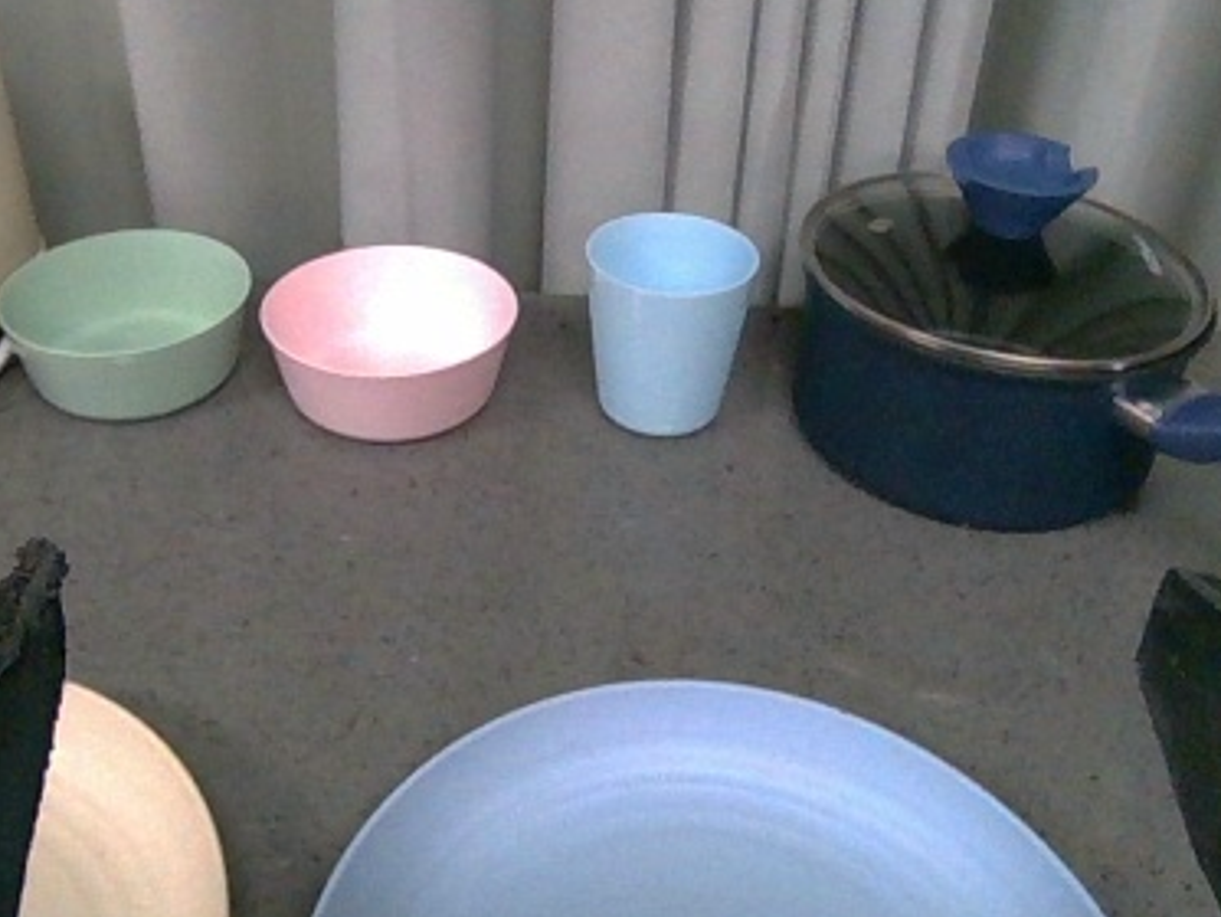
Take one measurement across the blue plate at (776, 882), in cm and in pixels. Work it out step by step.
True span ≈ 20.9 cm
Edges: (328, 882), (1078, 882)
Span in pixels = 1078 - 328 = 750 px
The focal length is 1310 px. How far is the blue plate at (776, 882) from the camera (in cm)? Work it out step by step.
Depth = focal length × true span / span in pixels = 1310 × 20.9 / 750 = 36.5 cm
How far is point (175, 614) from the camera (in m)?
0.486
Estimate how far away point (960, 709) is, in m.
0.452
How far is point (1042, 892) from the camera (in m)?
0.365
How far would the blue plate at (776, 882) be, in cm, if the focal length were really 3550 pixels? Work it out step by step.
Depth = focal length × true span / span in pixels = 3550 × 20.9 / 750 = 98.9 cm
